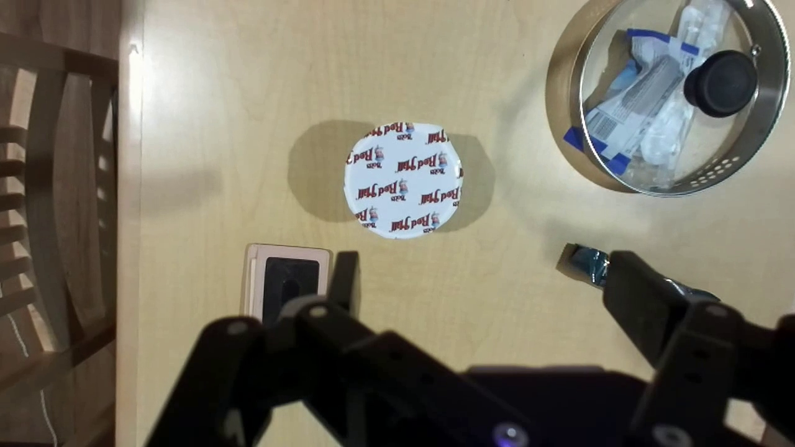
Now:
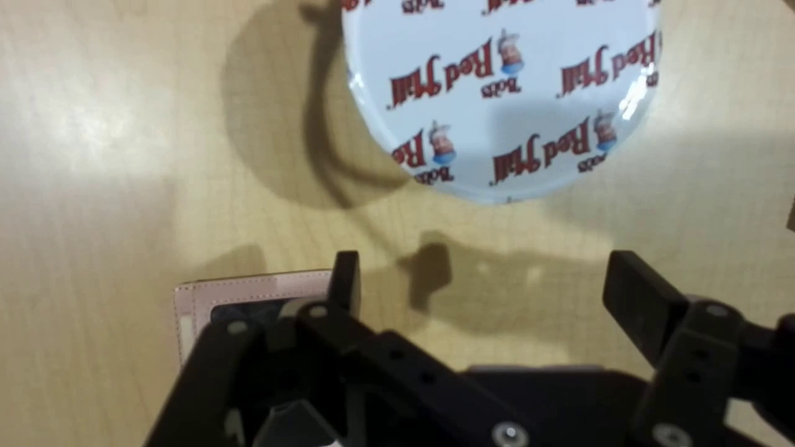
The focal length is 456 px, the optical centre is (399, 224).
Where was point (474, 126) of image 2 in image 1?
[386, 210]
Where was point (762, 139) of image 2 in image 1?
[547, 222]
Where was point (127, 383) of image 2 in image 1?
[219, 287]
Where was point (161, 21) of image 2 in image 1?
[267, 123]
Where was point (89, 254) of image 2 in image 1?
[214, 223]
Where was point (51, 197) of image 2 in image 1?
[202, 194]
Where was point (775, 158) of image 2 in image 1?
[553, 232]
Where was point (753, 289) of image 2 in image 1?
[534, 295]
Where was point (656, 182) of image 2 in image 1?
[491, 234]
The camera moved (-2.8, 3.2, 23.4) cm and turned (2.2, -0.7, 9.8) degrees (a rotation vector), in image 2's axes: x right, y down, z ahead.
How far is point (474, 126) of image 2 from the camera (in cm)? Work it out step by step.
In image 1: (386, 210)
Lens distortion: small
With the camera's turn undone = (386, 210) rotated by (-2.2, 0.7, -9.8) degrees = (391, 229)
Disparity in y = 229 − 126 = 103 px
Pixels from centre = 229 − 224 = 5 px
Depth = (focal length × move down − pixels from centre × move ahead) ÷ disparity = (456 × 3.2 − 5 × 23.4) ÷ 103 = (1459.2 − 117) ÷ 103 = 1342.2 ÷ 103 = 13.0 cm
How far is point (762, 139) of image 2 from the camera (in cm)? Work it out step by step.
In image 1: (547, 222)
Lens distortion: small
With the camera's turn undone = (547, 222) rotated by (-2.2, 0.7, -9.8) degrees = (552, 214)
Disparity in x = 552 − 762 = -210 px
Pixels from centre = 552 − 399 = 153 px
Depth = (focal length × move right − pixels from centre × move ahead) ÷ disparity = (456 × (-2.8) − 153 × 23.4) ÷ (-210) = (-1276.8 − 3580.2) ÷ (-210) = -4857 ÷ (-210) = 23.1 cm
